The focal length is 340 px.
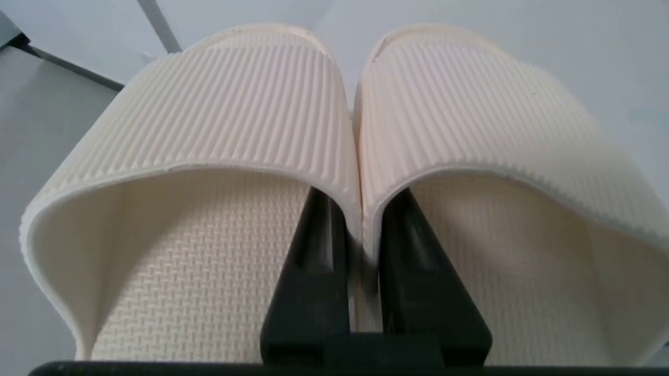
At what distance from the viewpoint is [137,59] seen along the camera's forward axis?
0.864 metres

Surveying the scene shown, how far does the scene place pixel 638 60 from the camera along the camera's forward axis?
36.5 cm
